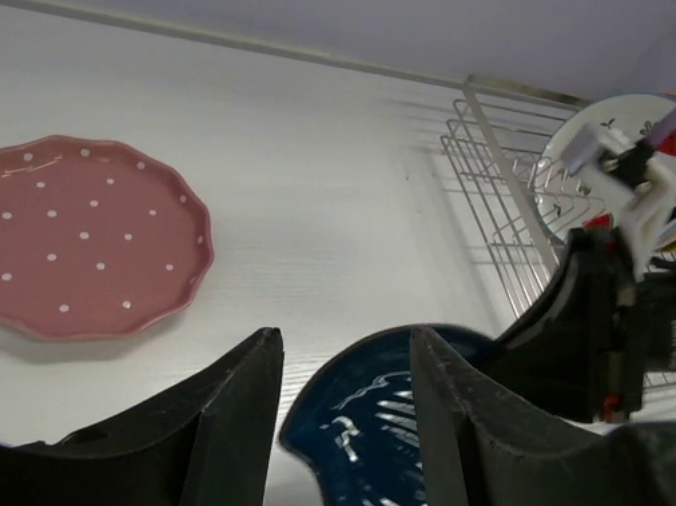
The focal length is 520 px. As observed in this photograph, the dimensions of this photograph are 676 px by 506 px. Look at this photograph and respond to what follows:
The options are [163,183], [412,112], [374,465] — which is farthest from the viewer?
[412,112]

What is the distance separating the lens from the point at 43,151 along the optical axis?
44.4cm

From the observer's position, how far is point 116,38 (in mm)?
586

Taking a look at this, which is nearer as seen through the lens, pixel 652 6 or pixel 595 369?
pixel 595 369

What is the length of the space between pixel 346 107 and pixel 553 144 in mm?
276

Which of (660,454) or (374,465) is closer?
(660,454)

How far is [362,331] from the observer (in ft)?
1.583

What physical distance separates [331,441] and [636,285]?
6.79 inches

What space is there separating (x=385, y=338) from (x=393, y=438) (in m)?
0.055

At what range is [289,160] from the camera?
1.887 feet

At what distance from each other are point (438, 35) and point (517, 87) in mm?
196

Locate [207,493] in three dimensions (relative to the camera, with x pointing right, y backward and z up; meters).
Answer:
(-0.020, -0.079, -0.037)

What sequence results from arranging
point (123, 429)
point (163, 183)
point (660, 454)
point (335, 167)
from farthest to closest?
1. point (335, 167)
2. point (163, 183)
3. point (123, 429)
4. point (660, 454)

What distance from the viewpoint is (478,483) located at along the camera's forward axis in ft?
0.203

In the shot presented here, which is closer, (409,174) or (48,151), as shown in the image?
(48,151)

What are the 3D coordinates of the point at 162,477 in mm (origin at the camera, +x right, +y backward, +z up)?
(-21, -63, -27)

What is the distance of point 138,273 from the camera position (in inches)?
16.73

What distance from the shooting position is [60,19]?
0.569 metres

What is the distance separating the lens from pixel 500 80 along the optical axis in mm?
856

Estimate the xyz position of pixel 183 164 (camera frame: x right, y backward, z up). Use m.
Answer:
(-0.149, -0.517, 0.085)

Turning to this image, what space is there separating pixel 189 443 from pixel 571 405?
0.274 meters

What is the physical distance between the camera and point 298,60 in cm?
69.0

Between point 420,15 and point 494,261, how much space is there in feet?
1.187
